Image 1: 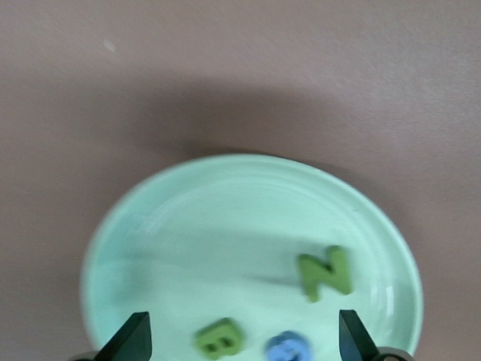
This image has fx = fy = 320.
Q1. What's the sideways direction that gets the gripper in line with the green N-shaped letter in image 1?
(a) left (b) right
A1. b

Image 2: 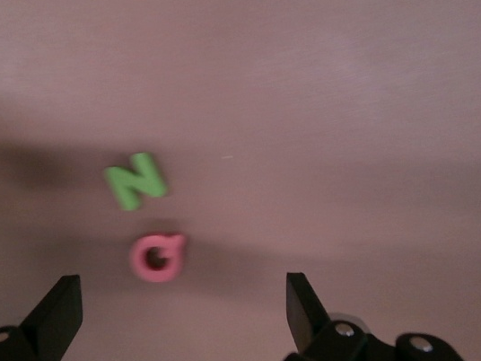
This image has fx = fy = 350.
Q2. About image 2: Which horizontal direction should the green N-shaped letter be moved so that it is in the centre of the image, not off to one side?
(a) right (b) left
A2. a

